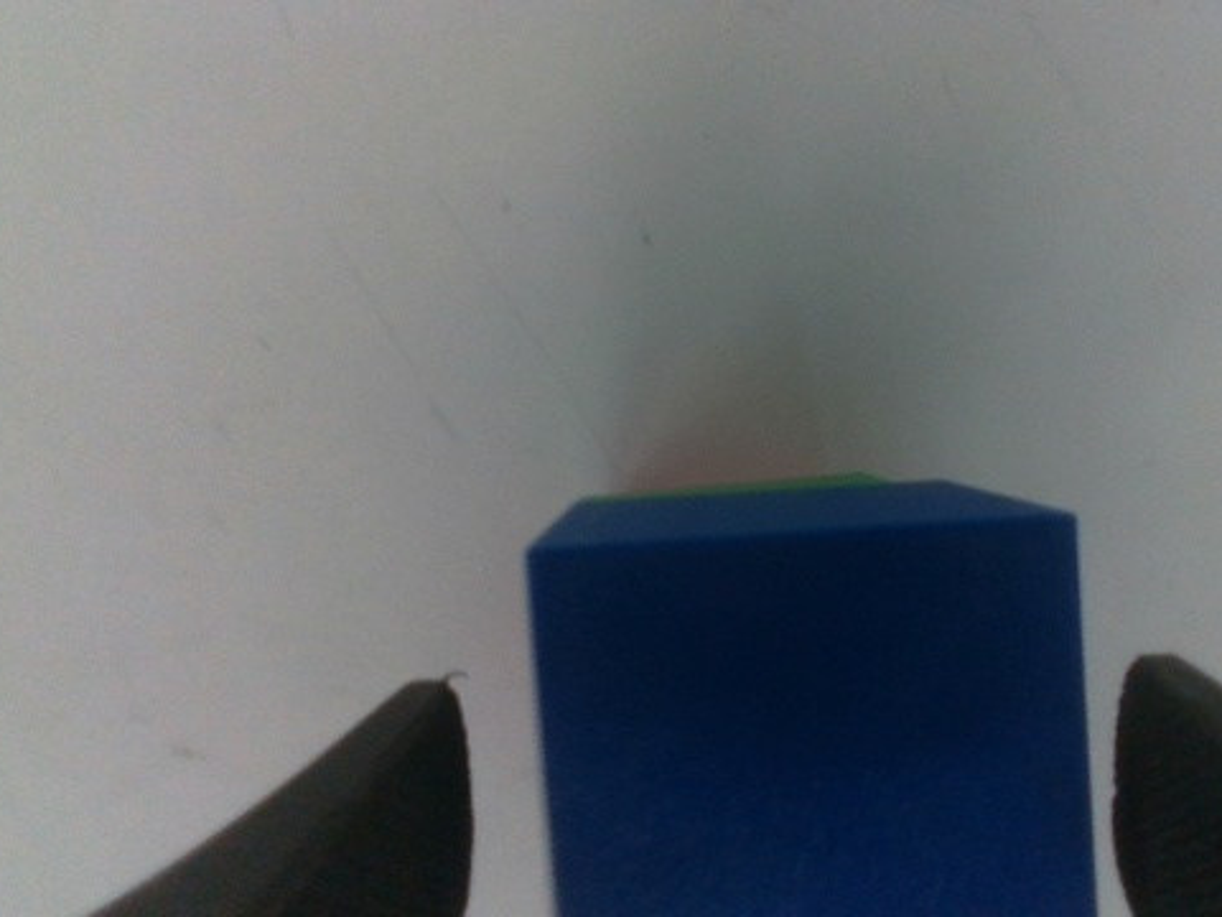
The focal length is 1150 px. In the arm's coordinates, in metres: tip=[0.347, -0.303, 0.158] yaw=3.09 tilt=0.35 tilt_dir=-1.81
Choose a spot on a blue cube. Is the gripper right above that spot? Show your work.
Blue cube: pixel (808, 701)
Where the gripper would land: (790, 702)
Error right in the image ≈ 0.002 m
Error up in the image ≈ 0.000 m
Image right, in the arm's axes = (cos(yaw), sin(yaw)) = (cos(3.09), sin(3.09)) = (-0.999, 0.052)
Image up, in the arm's axes = (-sin(yaw), cos(yaw)) = (-0.052, -0.999)
Move = error right × image right + error up × image up = 0.002 × (-0.999, 0.052) + 0.000 × (-0.052, -0.999) = (-0.002, 0.000) m
Target = tip + move = (0.347, -0.303) + (-0.002, 0.000) = (0.345, -0.303) m
Length of the move = √((-0.002)² + 0.000²) = 0.002 m
Lined up (within 0.02 m)? 0.002 < 0.02, so yes
